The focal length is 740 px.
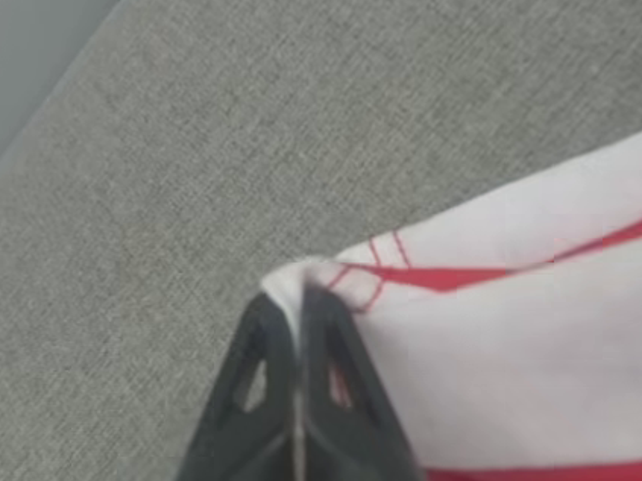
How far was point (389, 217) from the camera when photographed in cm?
15.7

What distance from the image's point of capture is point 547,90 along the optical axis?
0.494 feet

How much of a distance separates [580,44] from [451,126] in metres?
0.030

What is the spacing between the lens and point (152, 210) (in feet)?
0.617

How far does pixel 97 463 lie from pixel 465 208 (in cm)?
10.5

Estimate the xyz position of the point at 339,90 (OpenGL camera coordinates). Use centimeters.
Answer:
(0.4, 3.5, -17.3)

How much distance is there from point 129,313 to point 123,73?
0.071 meters

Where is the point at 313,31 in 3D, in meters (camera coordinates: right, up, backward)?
(-0.002, 0.051, -0.181)

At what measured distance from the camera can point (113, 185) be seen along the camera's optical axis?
0.647 feet

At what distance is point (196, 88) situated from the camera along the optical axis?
0.194 meters

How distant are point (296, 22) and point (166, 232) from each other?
6.1 centimetres

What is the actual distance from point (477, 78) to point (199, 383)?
0.296 feet

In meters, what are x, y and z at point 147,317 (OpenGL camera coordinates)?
(-0.042, -0.019, -0.179)

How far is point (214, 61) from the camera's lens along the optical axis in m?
0.194

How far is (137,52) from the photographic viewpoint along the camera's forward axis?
0.209m

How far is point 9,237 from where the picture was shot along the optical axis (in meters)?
0.211

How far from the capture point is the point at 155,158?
0.193 meters

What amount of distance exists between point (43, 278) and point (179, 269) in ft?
0.149
